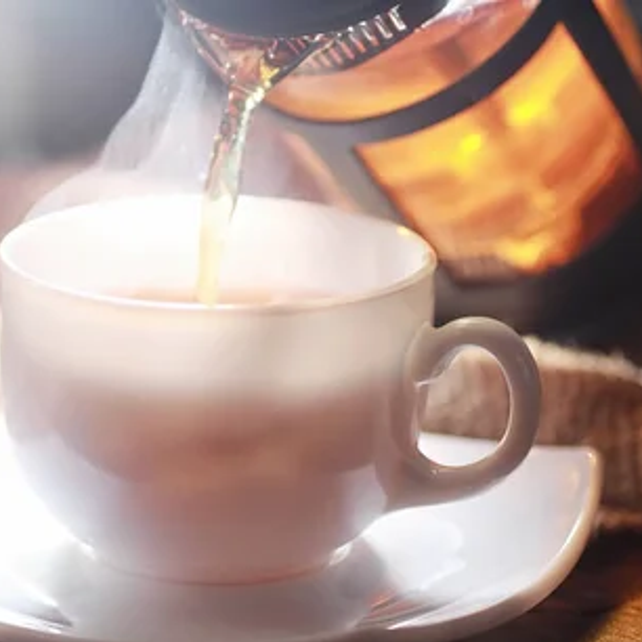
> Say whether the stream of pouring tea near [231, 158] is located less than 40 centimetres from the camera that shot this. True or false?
False
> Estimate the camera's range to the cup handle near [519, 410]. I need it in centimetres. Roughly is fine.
Maybe 45 centimetres.
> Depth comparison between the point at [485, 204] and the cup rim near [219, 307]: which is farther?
That would be the point at [485, 204].
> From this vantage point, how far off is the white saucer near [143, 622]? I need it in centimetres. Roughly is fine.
The white saucer near [143, 622] sits about 44 centimetres away.
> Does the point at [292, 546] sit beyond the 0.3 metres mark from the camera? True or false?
True
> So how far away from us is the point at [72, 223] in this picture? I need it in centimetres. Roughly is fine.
Its depth is about 49 centimetres.
